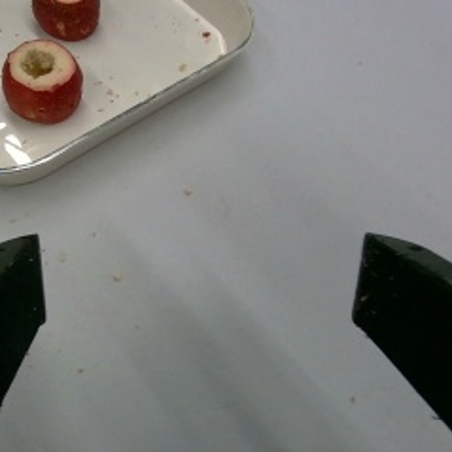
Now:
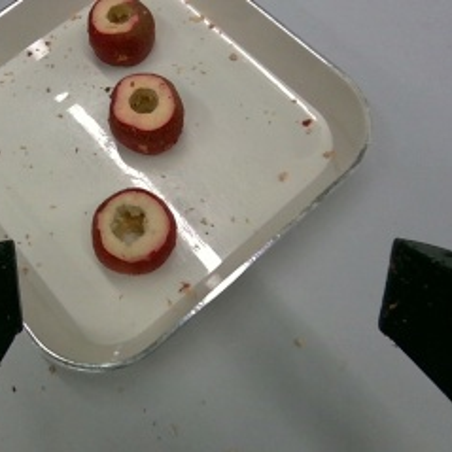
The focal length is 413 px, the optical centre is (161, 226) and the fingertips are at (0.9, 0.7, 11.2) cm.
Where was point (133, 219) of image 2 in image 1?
[43, 67]
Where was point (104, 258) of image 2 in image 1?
[11, 88]
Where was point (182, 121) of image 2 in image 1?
[98, 10]
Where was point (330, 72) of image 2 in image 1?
out of view
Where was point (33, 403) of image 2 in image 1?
out of view
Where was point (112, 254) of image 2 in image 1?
[19, 81]
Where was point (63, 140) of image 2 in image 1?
out of view
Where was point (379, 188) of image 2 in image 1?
[263, 87]
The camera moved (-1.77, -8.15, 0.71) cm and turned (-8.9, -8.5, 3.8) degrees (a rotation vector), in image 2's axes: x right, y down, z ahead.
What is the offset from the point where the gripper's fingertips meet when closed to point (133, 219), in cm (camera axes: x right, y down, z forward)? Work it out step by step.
In image 1: (43, 67)
Lens distortion: small
Corrected for the turn = (43, 67) rotated by (8.9, 8.5, -3.8) degrees = (88, 2)
Disparity in y = 2 - 219 = -217 px
Pixels from centre = 2 - 226 = -224 px
Depth = (focal length * move down - pixels from centre * move ahead) / disparity = (413 * (-8.15) - (-224) * 0.71) / (-217) = (-3365.95 - (-159.04)) / (-217) = -3206.91 / (-217) = 14.8 cm
Right of the camera = (x - centre x) * depth / focal length = (133 - 161) * 14.8 / 413 = -1.0 cm
Down from the camera = (y - centre y) * depth / focal length = (219 - 226) * 14.8 / 413 = -0.3 cm
From the fingertips = (right, down, depth) - fingertips = (-1.0, -0.3, 14.8) - (0.9, 0.7, 11.2) = (-1.9, -1.0, 3.6) cm
Between the fingers? no
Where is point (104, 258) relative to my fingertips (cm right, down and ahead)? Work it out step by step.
In image 1: (11, 88)
Lens distortion: small
Corrected for the turn = (11, 88) rotated by (8.9, 8.5, -3.8) degrees = (59, 29)
Disparity in y = 29 - 258 = -229 px
Pixels from centre = 29 - 226 = -197 px
Depth = (focal length * move down - pixels from centre * move ahead) / disparity = (413 * (-8.15) - (-197) * 0.71) / (-229) = (-3365.95 - (-139.87)) / (-229) = -3226.08 / (-229) = 14.1 cm
Right of the camera = (x - centre x) * depth / focal length = (104 - 161) * 14.1 / 413 = -1.9 cm
Down from the camera = (y - centre y) * depth / focal length = (258 - 226) * 14.1 / 413 = 1.1 cm
From the fingertips = (right, down, depth) - fingertips = (-1.9, 1.1, 14.1) - (0.9, 0.7, 11.2) = (-2.8, 0.4, 2.9) cm
Between the fingers? no
